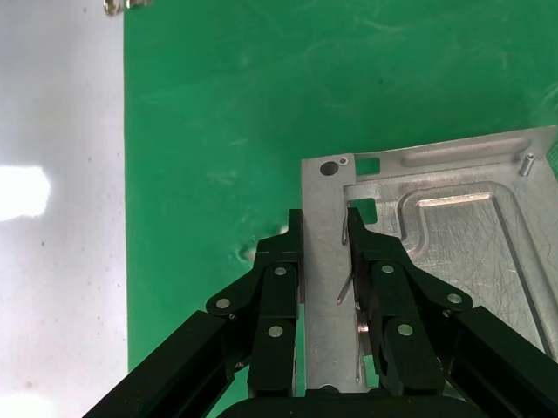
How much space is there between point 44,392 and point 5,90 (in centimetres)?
31.5

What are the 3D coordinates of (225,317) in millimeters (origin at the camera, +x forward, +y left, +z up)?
(102, 14, -29)

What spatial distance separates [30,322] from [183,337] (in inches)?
12.39

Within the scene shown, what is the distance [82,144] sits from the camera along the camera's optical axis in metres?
0.365

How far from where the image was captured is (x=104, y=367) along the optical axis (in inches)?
11.91

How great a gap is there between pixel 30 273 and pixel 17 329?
0.159 ft

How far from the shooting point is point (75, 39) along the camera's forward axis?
1.323 ft

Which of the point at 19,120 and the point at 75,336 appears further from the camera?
the point at 19,120

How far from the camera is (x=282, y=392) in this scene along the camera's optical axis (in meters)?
0.079

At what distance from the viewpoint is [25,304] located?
0.342 metres

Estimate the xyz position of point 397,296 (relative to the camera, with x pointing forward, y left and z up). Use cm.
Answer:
(10.4, -3.3, -2.5)

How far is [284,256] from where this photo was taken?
129 millimetres

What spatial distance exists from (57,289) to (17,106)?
210mm

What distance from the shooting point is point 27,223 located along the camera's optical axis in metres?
0.365

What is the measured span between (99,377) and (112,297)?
6.2 centimetres

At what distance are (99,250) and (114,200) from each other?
44mm

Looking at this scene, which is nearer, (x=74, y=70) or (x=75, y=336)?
(x=75, y=336)

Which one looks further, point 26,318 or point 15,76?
point 15,76

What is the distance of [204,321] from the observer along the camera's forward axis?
0.327 ft

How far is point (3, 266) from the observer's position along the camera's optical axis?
36.0 centimetres

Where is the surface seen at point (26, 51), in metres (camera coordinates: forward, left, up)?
(0.426, 0.274, 0.171)
